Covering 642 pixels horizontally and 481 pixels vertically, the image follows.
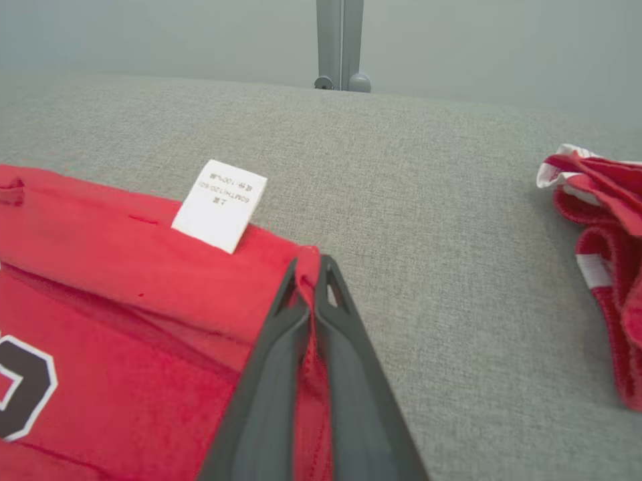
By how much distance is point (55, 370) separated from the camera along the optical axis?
0.137 meters

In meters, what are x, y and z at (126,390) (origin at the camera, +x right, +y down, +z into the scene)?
(-0.082, 0.064, 0.132)

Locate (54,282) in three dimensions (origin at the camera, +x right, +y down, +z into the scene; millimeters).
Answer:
(-144, 23, 166)

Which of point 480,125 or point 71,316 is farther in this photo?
point 480,125

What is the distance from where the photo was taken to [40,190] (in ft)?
0.625

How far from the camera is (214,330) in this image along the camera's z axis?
0.472ft

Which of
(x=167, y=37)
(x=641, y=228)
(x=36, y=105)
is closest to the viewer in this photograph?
(x=641, y=228)

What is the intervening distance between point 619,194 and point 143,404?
0.749 ft

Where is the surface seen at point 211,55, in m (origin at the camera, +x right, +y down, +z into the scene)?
(-0.193, -0.328, 0.563)

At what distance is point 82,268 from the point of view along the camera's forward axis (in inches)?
6.33

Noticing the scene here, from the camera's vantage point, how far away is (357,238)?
7.68 inches

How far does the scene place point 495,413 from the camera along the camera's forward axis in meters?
0.143

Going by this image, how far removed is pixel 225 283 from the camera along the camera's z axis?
0.160 m

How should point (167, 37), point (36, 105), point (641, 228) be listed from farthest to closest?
point (167, 37) > point (36, 105) > point (641, 228)

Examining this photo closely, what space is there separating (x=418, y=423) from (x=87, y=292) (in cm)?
16.8

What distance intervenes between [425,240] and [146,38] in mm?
637

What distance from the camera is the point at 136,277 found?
159 mm

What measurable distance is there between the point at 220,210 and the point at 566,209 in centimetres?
20.3

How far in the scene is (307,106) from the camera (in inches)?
11.46

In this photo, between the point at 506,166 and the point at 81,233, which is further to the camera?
the point at 506,166

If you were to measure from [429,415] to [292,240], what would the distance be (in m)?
0.110

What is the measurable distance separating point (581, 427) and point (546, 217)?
119 millimetres
